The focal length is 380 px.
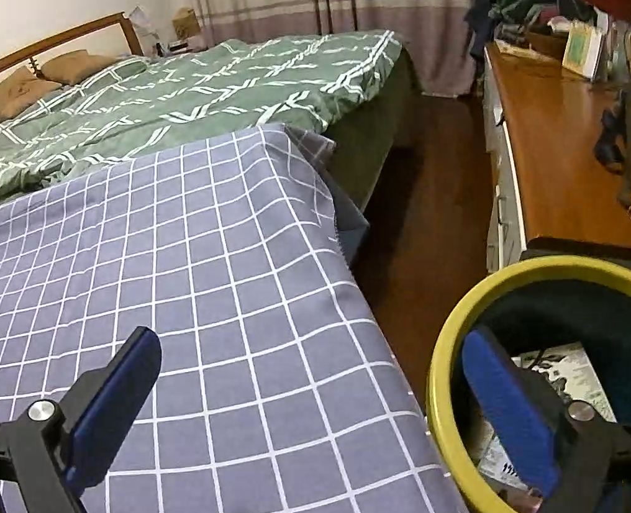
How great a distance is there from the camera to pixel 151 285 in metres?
0.24

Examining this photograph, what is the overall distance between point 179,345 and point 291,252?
8.9cm

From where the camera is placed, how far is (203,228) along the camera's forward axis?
27.4 centimetres

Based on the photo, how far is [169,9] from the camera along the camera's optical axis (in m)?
2.77

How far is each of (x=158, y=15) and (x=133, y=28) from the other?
1.241 feet

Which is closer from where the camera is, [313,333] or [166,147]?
[313,333]

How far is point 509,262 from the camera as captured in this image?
0.60 meters

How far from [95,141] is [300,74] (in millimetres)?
739

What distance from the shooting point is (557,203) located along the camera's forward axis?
53.2 cm

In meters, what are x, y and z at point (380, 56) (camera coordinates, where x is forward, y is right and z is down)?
(1.412, 0.273, -0.821)

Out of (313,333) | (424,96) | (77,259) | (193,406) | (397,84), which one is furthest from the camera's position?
(424,96)

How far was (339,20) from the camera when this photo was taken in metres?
2.47

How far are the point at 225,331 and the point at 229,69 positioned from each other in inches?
63.44

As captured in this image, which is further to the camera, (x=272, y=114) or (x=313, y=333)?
(x=272, y=114)

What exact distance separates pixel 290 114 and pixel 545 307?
0.75 meters

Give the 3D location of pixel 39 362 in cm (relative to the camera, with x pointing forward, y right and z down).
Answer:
(19.3, -17.7, 7.3)

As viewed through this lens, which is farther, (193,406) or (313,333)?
(313,333)

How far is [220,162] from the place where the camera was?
0.32 meters

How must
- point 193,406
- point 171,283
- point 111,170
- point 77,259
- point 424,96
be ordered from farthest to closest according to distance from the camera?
1. point 424,96
2. point 111,170
3. point 77,259
4. point 171,283
5. point 193,406

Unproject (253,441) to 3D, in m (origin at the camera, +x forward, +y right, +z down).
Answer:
(0.153, -0.027, 0.082)

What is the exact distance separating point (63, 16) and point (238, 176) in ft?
9.27

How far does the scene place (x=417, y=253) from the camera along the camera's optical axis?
4.619 feet

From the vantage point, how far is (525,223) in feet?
1.72
